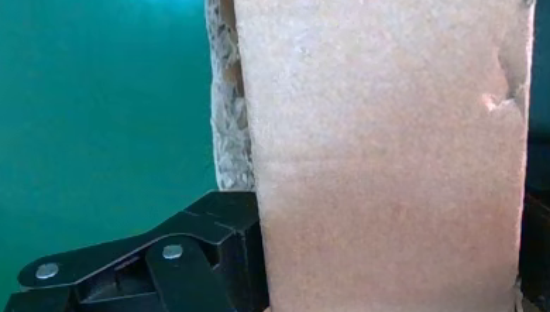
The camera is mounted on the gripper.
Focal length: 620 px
[request] Looking at this photo, what's the depth of the mailer box at column 381, row 82?
A. 11.8 centimetres
B. 23.8 centimetres
[reply] A
[request] Looking at this photo, what's the depth of the surface at column 233, row 116?
A. 11.7 centimetres
B. 23.3 centimetres
C. 46.2 centimetres
[reply] B
[request] Looking at this photo, what's the depth of the surface at column 487, row 112?
A. 22.0 centimetres
B. 11.7 centimetres
[reply] B
[request] Looking at this photo, what's the depth of the surface at column 509, row 167?
A. 5.6 centimetres
B. 2.6 centimetres
C. 12.0 centimetres
[reply] C
[request] Looking at this photo, what's the depth of the surface at column 420, row 7?
A. 11.2 centimetres
B. 7.1 centimetres
[reply] A
[request] Looking at this photo, what's the depth of the surface at column 396, row 219?
A. 12.7 centimetres
B. 21.6 centimetres
C. 36.7 centimetres
D. 62.3 centimetres
[reply] A
